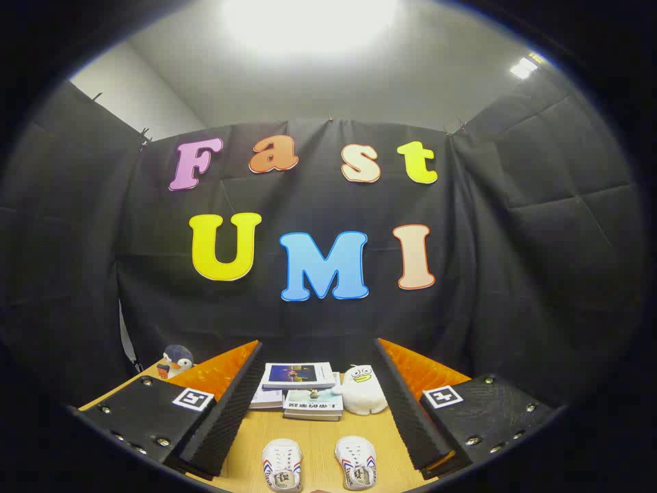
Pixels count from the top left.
The depth at point (224, 181) is 0.98 metres.
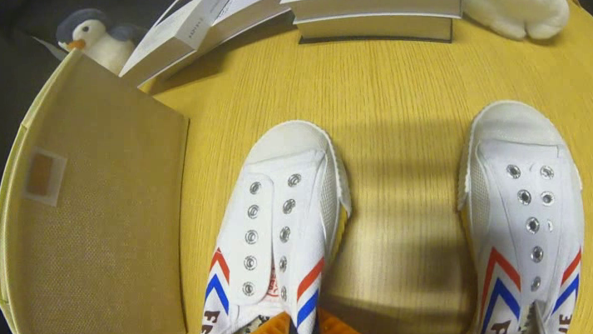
The depth at the wooden table at (406, 101) is 0.22 metres.
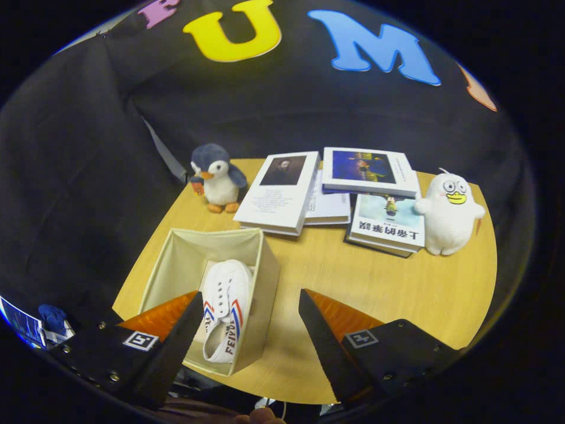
The depth at the worktop at (399, 283) is 0.34 metres.
